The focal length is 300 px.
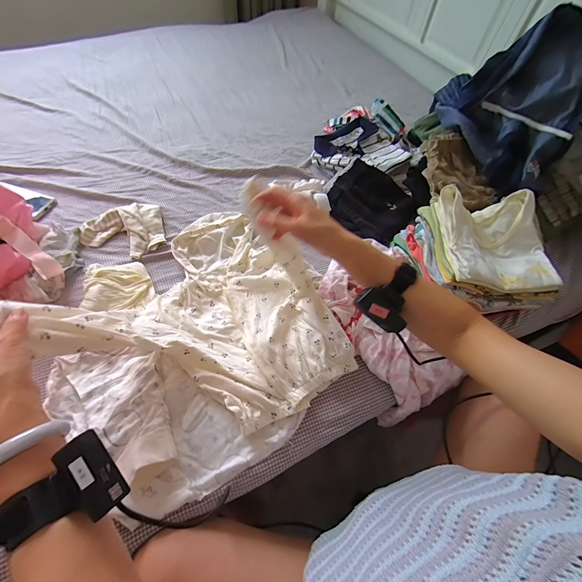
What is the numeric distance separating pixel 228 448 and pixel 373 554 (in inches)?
9.55

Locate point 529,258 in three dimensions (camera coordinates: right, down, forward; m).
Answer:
(0.466, -0.063, 0.577)

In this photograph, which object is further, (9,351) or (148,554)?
(148,554)

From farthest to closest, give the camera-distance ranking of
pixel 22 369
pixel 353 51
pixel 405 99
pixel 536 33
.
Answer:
pixel 353 51
pixel 405 99
pixel 536 33
pixel 22 369

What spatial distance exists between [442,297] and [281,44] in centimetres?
136.3

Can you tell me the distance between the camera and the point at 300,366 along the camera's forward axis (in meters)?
0.530

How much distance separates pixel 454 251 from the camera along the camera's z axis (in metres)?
0.550

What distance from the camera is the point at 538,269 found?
22.00 inches

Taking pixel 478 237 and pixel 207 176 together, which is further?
pixel 207 176

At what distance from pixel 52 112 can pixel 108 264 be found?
67.3 cm

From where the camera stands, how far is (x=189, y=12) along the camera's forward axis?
1.723m

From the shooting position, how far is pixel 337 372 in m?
0.531

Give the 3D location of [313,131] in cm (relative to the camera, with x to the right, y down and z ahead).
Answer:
(7.1, -50.7, 93.7)

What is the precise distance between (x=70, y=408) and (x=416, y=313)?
1.851 ft

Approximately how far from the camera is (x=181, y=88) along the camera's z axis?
102.6 centimetres

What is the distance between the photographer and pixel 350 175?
2.433 ft

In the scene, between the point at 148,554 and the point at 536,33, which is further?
the point at 536,33

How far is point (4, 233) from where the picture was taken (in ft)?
1.766

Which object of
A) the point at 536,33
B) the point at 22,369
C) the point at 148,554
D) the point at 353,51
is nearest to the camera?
the point at 22,369

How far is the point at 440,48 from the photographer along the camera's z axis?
3.363ft

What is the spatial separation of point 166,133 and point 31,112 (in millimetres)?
433

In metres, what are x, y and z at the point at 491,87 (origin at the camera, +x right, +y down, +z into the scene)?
(0.437, -0.444, 0.645)
